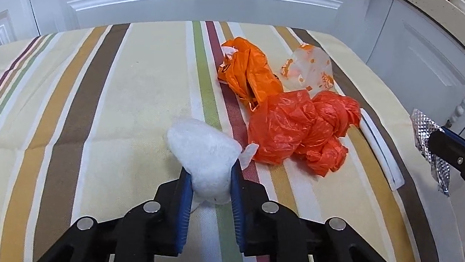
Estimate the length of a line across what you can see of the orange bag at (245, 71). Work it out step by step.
True size ≈ 3.7 cm
Opposite edges: (227, 83), (266, 59)
Apparent size = √((266 − 227)² + (83 − 59)²) = 46 px
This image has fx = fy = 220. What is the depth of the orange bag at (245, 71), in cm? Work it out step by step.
Depth = focal length × true size / apparent size = 220 × 3.7 / 46 = 17.7 cm
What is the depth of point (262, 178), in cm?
14.3
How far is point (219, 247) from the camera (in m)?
0.11
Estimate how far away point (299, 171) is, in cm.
14.8
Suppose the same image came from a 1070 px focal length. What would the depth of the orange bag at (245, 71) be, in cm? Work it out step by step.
Depth = focal length × true size / apparent size = 1070 × 3.7 / 46 = 86.1 cm
